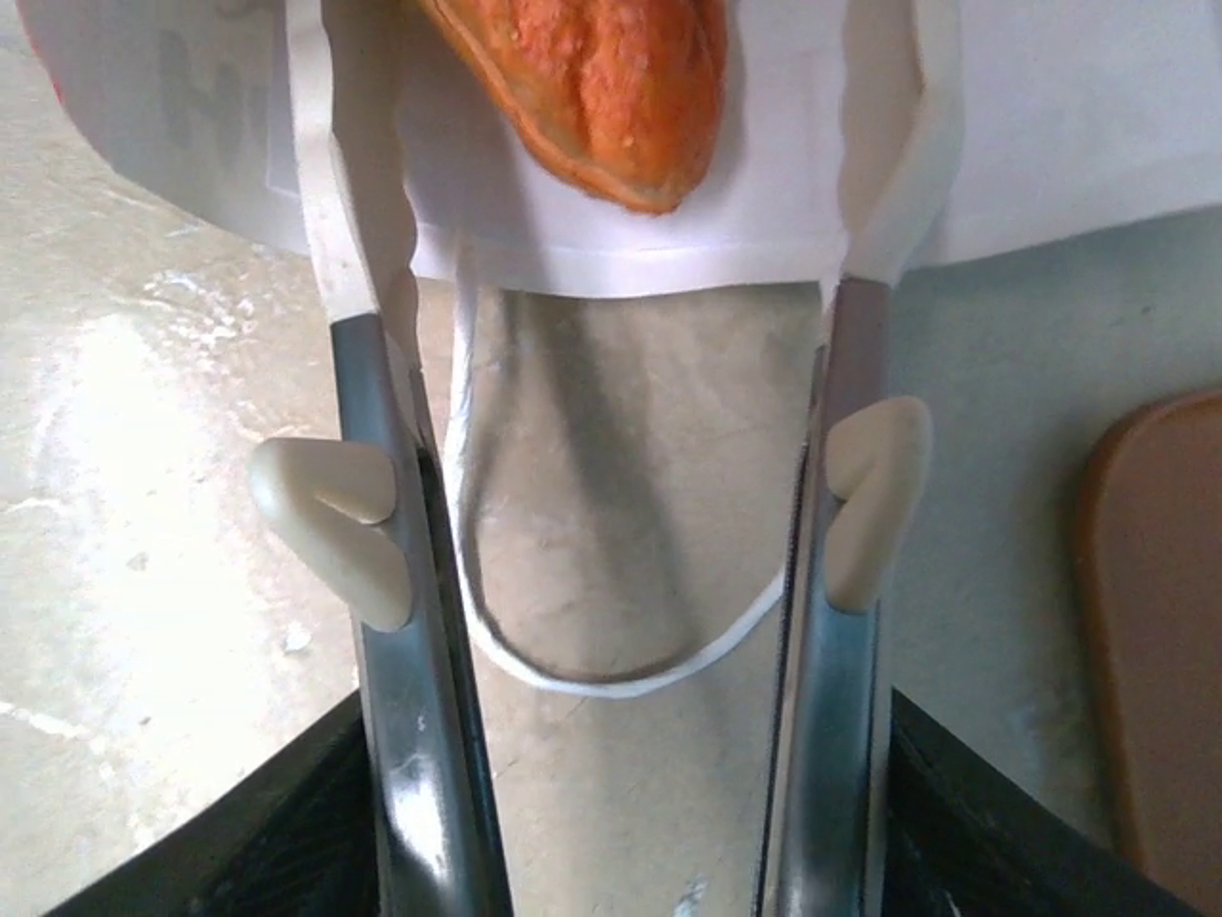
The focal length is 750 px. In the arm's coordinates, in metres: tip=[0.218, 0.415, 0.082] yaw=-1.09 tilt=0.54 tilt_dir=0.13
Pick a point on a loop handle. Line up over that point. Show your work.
Loop handle: pixel (575, 686)
Going straight down, the gripper lands at: (558, 610)
Offset right in the picture ≈ 0.003 m
Offset up in the picture ≈ -0.018 m
Picture right, in the arm's axes = (cos(yaw), sin(yaw)) = (cos(-1.09), sin(-1.09)) = (0.462, -0.887)
Picture up, in the arm's axes = (-sin(yaw), cos(yaw)) = (0.887, 0.462)
Move = offset right × picture right + offset up × picture up = 0.003 × (0.462, -0.887) + (-0.018) × (0.887, 0.462) = (-0.015, -0.011) m
New position = tip + move = (0.218, 0.415) + (-0.015, -0.011) = (0.203, 0.404) m
Length of the move = √((-0.015)² + (-0.011)²) = 0.019 m
Lined up to begin with (within 0.02 m)? 0.019 < 0.02, so yes
